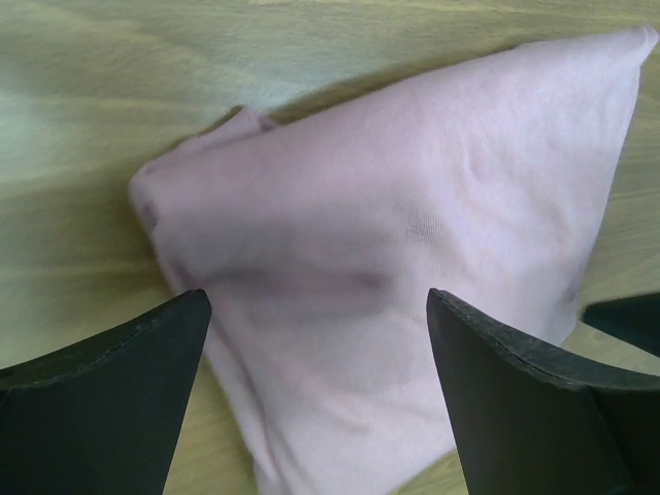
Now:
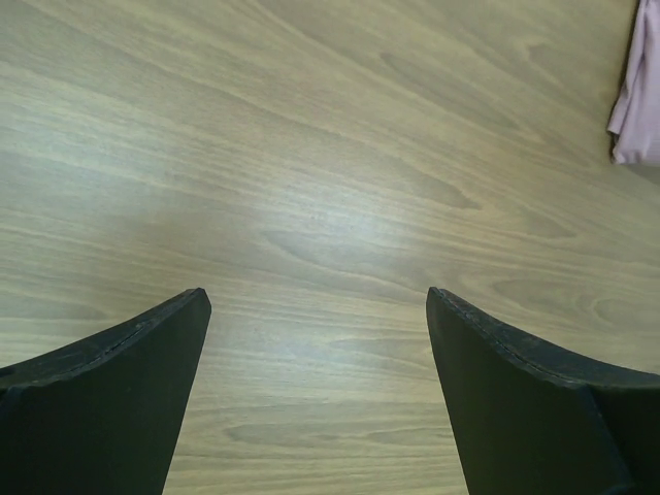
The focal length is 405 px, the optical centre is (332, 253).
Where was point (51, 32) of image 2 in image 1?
out of view
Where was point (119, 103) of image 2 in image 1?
out of view
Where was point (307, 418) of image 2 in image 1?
out of view
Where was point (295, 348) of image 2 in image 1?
out of view
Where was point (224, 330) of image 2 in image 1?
out of view
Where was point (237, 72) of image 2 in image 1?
out of view
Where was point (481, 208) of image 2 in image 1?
hidden
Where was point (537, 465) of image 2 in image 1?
on the gripper
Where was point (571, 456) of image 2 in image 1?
on the gripper
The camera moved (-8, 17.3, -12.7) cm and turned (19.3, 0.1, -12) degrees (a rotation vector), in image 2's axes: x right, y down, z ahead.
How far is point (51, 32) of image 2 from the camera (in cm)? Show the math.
Match in image 1: out of view, so can't triangulate
Depth ≈ 20.9 cm
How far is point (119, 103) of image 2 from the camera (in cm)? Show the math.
Match in image 1: out of view, so can't triangulate
Depth ≈ 22.5 cm
